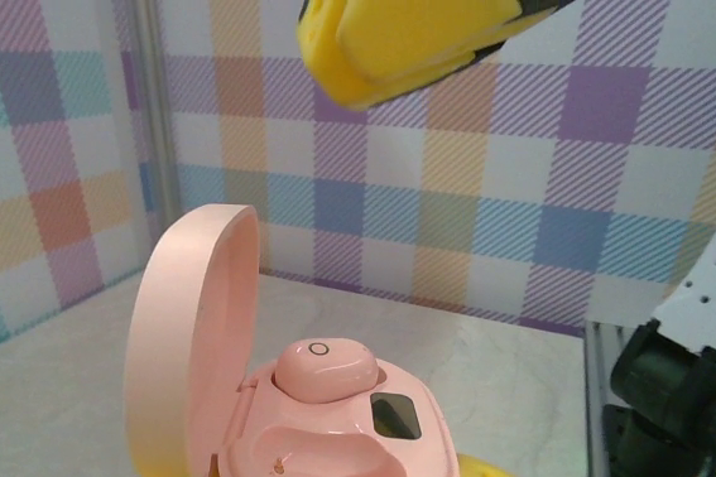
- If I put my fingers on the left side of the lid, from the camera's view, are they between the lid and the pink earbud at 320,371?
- no
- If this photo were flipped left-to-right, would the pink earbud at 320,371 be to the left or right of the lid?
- left
